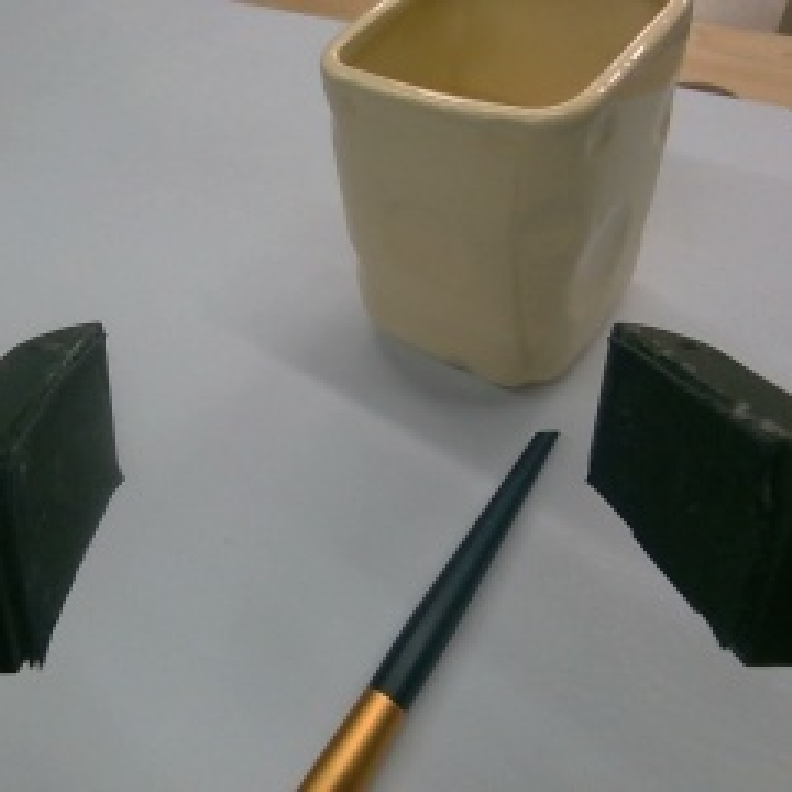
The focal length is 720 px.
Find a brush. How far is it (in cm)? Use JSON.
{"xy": [443, 622], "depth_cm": 20.3}
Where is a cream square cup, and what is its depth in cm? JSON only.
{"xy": [509, 179], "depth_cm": 18.3}
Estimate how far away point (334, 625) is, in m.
0.215
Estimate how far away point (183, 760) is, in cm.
19.9
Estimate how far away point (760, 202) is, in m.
0.290
